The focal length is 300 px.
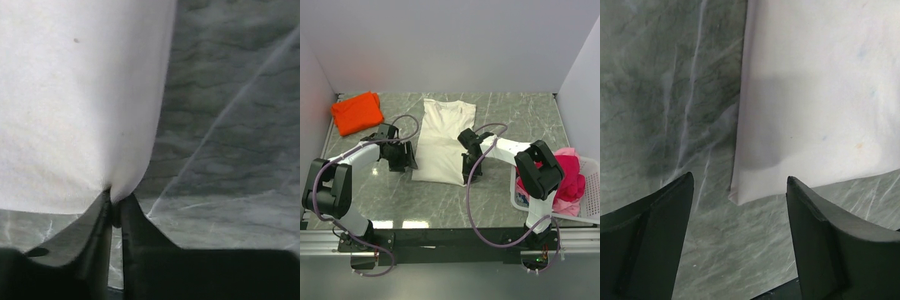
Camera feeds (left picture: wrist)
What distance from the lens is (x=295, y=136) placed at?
0.10 m

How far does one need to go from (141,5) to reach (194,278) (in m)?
0.07

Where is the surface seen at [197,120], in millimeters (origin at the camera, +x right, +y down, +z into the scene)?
(17, -10, 106)

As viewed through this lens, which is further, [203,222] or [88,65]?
[203,222]

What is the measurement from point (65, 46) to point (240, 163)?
3.05 inches

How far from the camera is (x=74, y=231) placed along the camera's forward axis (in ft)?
0.29

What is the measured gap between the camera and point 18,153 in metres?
0.12

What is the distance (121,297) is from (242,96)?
0.27m

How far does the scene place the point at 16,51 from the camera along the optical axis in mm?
88

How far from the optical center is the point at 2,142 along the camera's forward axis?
12.1cm

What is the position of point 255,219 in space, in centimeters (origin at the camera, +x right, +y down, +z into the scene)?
(5.1, 3.4, 15.0)

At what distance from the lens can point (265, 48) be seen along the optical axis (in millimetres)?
83

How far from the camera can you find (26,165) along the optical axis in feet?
0.43

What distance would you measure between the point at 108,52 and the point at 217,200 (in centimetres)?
8.7

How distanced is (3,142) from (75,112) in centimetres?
4.1

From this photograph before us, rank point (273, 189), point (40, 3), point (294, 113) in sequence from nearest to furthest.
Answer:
point (40, 3) → point (294, 113) → point (273, 189)

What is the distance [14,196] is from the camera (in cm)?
14.8

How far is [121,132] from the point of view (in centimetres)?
10.8

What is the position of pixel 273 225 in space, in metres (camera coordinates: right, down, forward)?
(0.061, 0.038, 0.151)

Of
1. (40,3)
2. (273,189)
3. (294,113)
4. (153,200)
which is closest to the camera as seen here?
(40,3)

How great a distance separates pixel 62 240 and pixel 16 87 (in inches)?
2.13

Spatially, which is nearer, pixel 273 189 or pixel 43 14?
pixel 43 14
